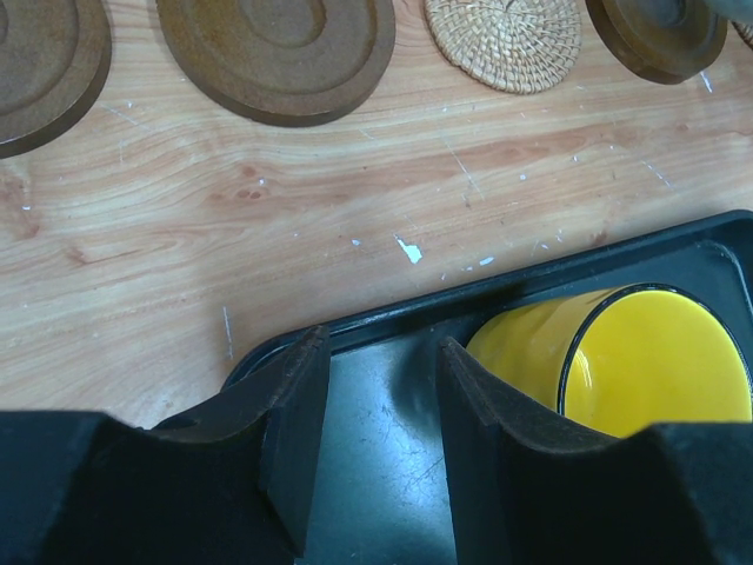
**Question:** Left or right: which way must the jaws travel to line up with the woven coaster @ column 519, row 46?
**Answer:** Right

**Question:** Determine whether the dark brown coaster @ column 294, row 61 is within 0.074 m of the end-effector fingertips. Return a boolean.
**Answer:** False

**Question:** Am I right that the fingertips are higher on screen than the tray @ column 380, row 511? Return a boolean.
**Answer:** True

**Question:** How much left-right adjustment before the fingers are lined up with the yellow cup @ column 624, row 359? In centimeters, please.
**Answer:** Right 11.4 cm

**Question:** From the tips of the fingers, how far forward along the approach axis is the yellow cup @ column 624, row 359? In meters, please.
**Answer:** 0.034 m

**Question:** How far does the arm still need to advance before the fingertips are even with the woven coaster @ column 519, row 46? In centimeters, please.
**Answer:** 18.7 cm

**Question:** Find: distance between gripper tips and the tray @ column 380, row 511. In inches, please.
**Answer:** 4.0 in

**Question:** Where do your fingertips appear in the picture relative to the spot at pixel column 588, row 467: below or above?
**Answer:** Above

